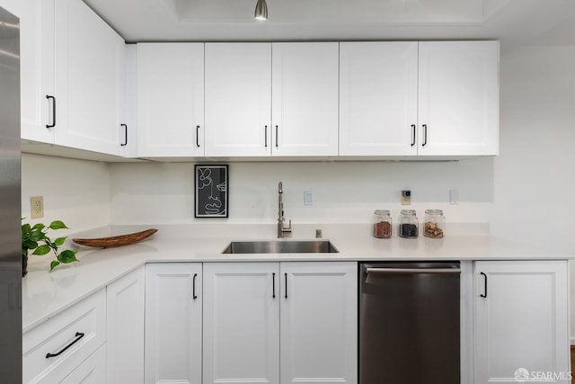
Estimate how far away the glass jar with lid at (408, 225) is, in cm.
222.3
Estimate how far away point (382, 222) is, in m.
2.189
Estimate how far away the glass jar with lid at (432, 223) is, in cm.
221.7
